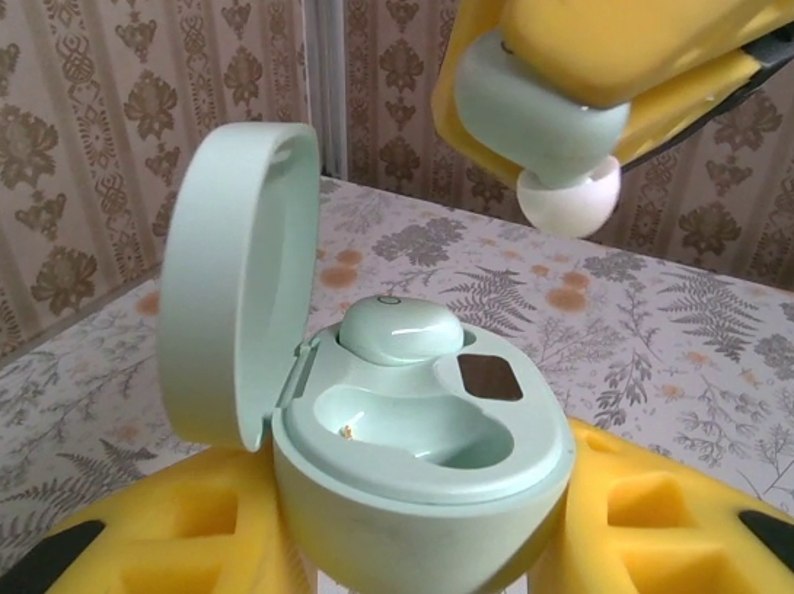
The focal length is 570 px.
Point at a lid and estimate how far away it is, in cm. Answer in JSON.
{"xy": [236, 288], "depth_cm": 5.2}
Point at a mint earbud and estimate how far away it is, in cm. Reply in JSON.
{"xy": [542, 114], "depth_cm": 6.1}
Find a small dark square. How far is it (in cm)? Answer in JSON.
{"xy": [490, 377], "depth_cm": 8.4}
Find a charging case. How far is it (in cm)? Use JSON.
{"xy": [418, 463], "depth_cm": 6.1}
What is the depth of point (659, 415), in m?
0.449
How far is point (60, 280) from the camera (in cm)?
54.8
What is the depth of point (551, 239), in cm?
68.9
